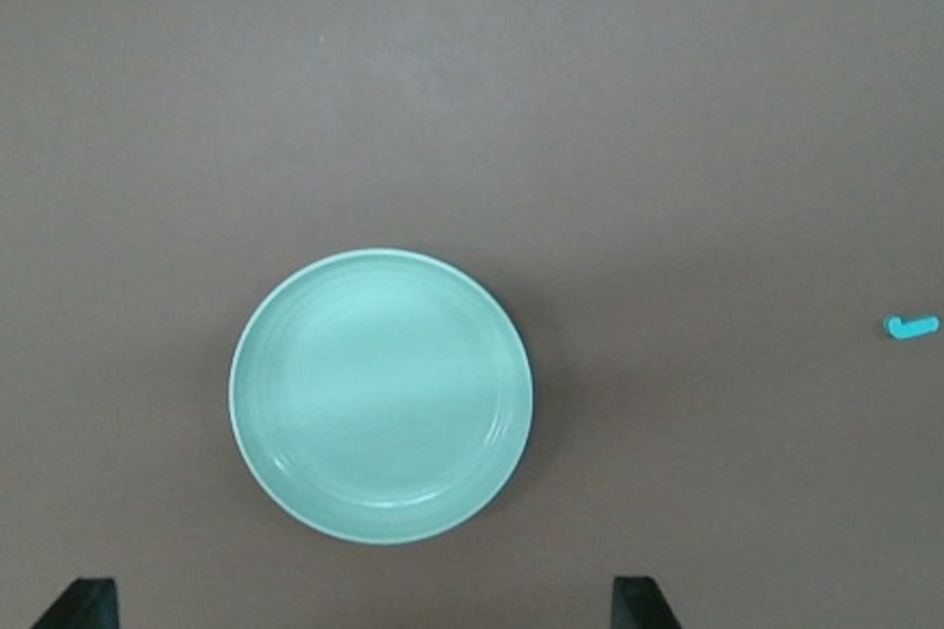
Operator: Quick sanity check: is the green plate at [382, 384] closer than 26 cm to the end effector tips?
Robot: no
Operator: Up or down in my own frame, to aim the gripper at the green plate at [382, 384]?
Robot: down
